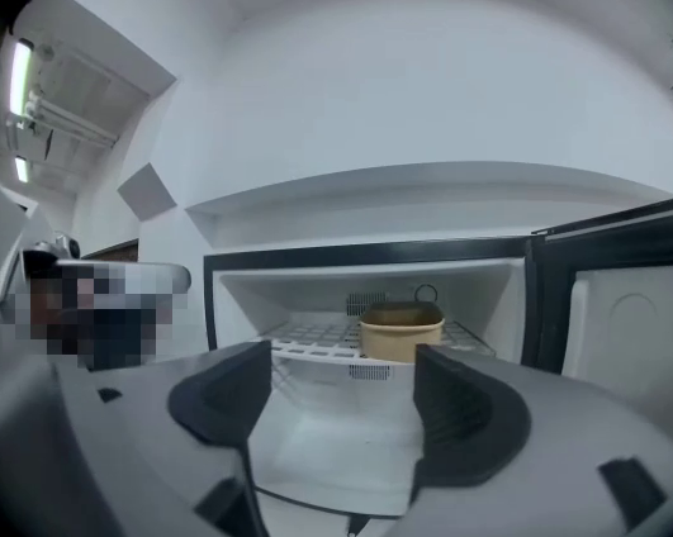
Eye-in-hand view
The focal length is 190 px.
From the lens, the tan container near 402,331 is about 19.7 cm away.
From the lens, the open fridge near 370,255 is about 21.2 cm away.
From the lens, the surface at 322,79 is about 51.6 cm away.
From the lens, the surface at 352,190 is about 63.7 cm away.
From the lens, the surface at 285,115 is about 54.8 cm away.
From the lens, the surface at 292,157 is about 53.8 cm away.
